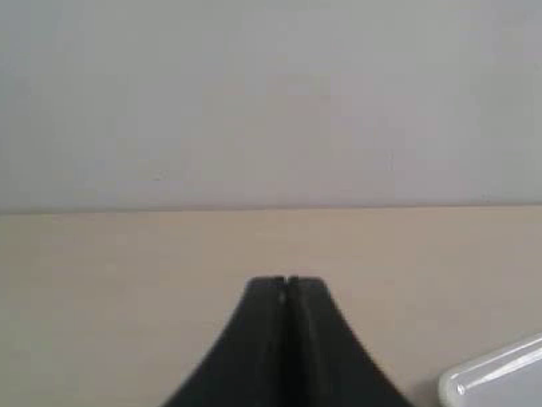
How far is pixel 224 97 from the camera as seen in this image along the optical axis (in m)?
0.668

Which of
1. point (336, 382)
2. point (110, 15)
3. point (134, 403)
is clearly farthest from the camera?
point (110, 15)

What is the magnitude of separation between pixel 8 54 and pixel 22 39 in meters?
0.020

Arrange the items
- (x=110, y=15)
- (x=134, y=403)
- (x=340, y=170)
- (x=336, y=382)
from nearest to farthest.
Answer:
(x=336, y=382), (x=134, y=403), (x=110, y=15), (x=340, y=170)

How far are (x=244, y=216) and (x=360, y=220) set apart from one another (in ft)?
0.412

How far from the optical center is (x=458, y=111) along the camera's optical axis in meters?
0.699

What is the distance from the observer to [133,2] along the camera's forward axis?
0.615 meters

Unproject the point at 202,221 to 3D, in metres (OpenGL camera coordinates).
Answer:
(-0.072, -0.019, -0.696)

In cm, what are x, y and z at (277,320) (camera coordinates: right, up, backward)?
(0.1, -1.7, -9.9)

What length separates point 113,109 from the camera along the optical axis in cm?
66.5

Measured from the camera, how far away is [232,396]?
8.0 cm

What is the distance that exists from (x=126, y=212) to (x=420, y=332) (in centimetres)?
34.1

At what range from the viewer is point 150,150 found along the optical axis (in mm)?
690

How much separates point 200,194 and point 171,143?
6.7 centimetres

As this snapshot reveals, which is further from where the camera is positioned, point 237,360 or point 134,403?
point 134,403

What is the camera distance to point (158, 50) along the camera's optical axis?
2.096ft

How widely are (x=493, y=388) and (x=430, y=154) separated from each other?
0.312 m

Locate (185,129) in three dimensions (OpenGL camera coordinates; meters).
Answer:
(-0.089, 0.077, -0.681)

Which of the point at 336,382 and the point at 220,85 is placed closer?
the point at 336,382

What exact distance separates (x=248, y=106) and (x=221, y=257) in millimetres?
161

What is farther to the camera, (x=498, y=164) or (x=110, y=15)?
(x=498, y=164)

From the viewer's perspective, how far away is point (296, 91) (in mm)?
672

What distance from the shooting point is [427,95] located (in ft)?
2.253
